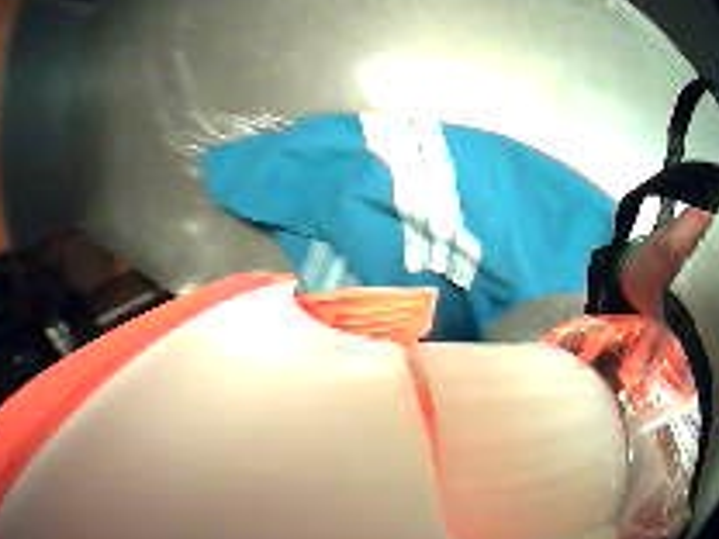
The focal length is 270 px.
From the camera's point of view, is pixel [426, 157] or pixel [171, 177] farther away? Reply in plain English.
Pixel [171, 177], it's more distant.

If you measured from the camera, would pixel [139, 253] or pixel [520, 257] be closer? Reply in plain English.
The nearer one is pixel [520, 257].

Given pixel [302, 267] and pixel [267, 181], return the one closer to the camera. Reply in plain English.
Pixel [267, 181] is closer.

